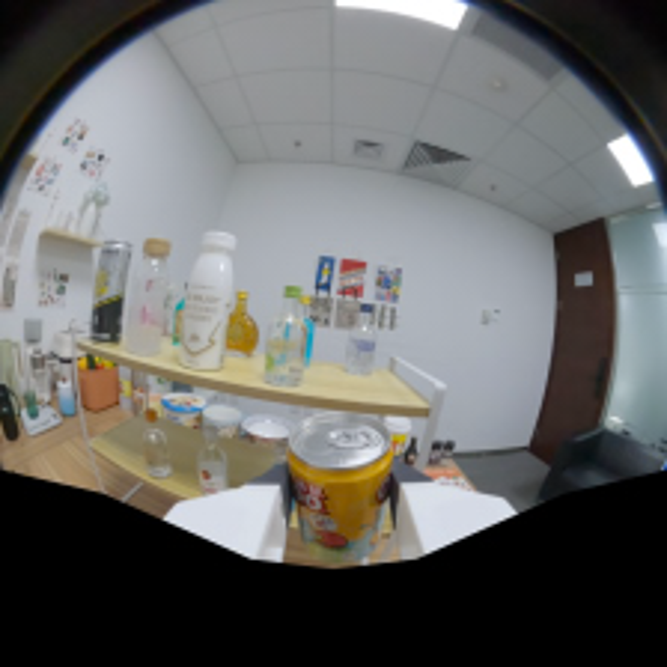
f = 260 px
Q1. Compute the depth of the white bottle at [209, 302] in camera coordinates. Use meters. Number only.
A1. 0.241

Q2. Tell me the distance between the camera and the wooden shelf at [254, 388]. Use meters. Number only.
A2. 0.226

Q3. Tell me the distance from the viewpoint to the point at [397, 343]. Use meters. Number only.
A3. 2.091

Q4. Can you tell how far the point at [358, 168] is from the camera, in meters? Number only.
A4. 2.012

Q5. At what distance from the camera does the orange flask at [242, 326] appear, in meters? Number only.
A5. 0.355

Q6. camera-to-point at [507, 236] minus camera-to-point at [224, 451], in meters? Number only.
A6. 1.658

